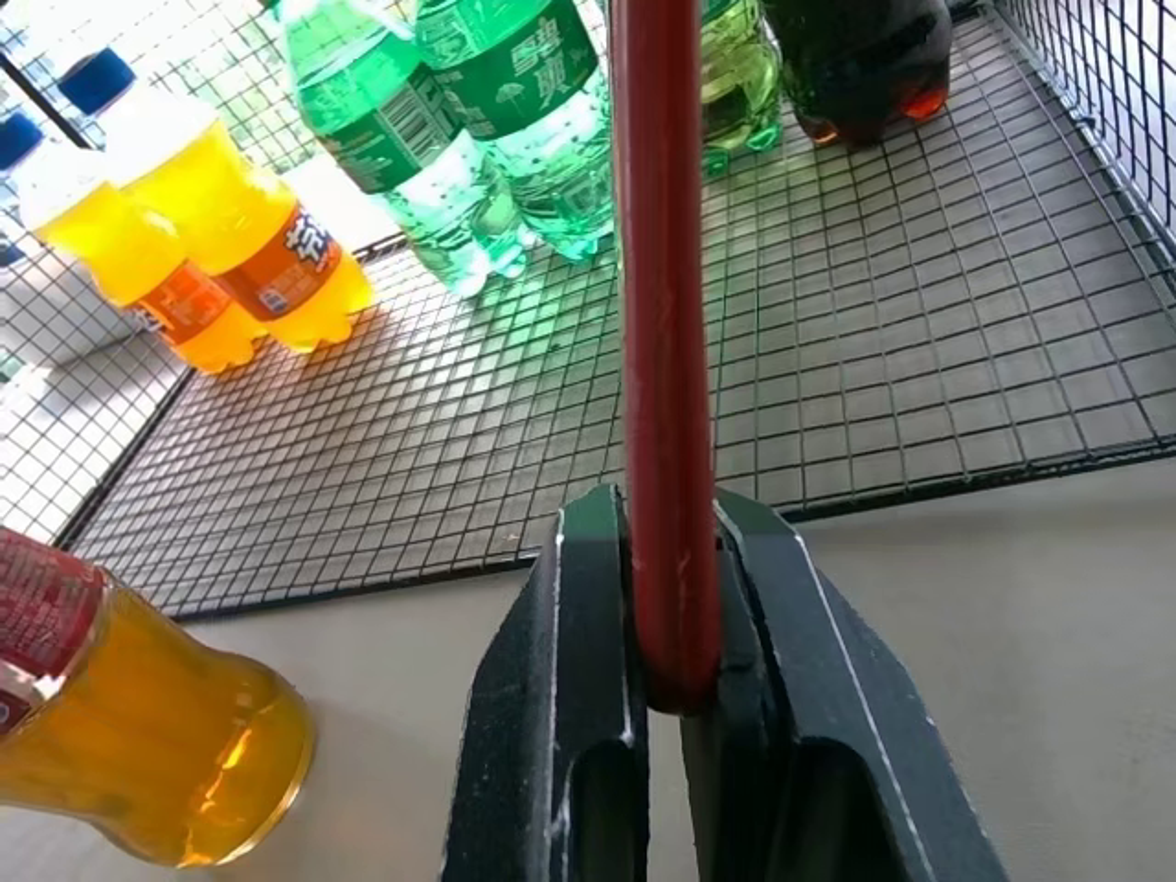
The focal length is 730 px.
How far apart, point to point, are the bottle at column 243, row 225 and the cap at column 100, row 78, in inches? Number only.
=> 3.2
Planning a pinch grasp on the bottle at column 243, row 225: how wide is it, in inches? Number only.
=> 1.9
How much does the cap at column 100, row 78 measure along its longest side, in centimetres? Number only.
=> 3.0
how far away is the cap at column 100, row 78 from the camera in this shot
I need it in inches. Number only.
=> 12.7
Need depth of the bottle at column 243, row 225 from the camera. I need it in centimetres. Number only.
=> 35.7
